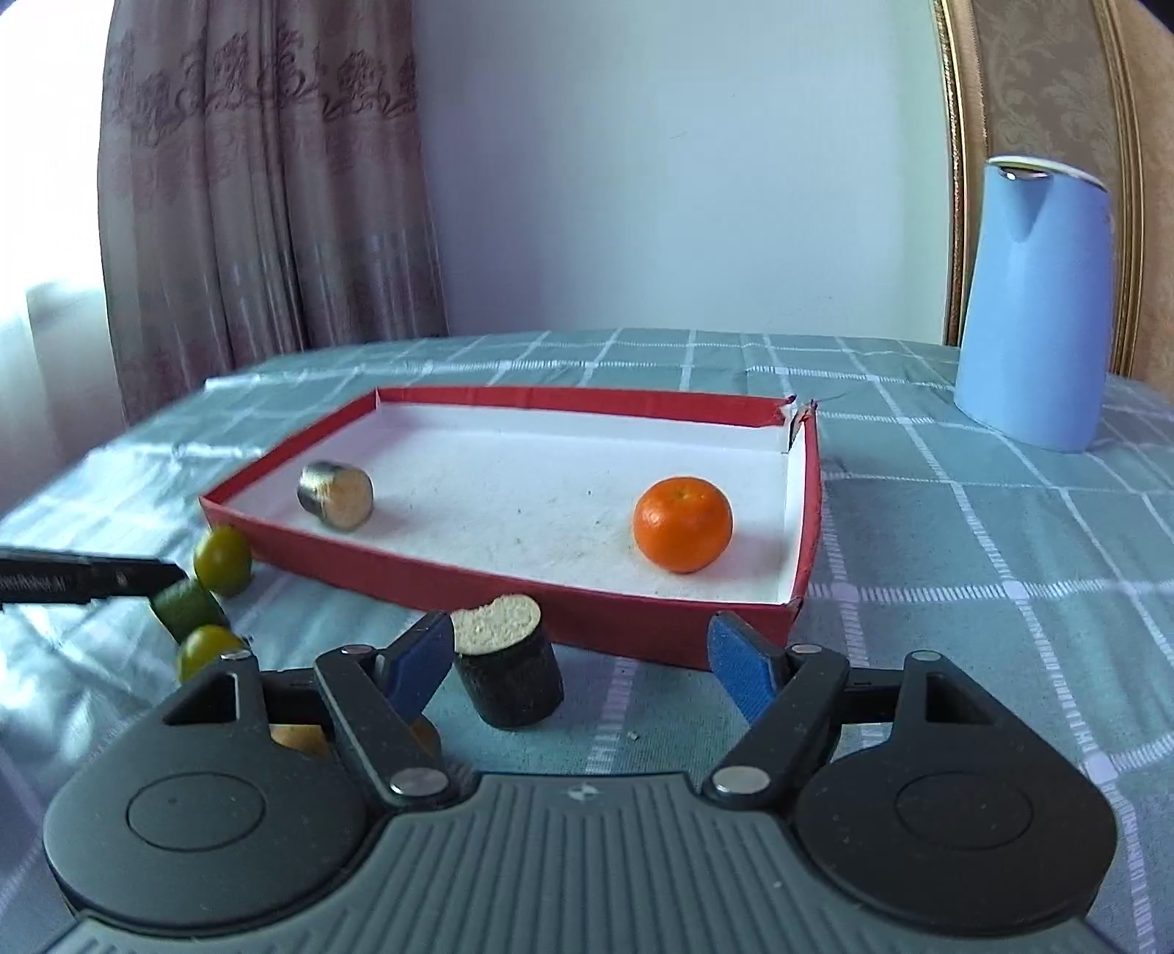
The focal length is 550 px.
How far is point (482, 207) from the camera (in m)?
1.209
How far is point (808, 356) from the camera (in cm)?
52.4
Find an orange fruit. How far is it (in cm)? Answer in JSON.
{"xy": [682, 521], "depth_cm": 22.5}
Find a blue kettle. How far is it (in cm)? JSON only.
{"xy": [1033, 362], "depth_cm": 30.7}
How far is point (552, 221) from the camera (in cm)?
115.0
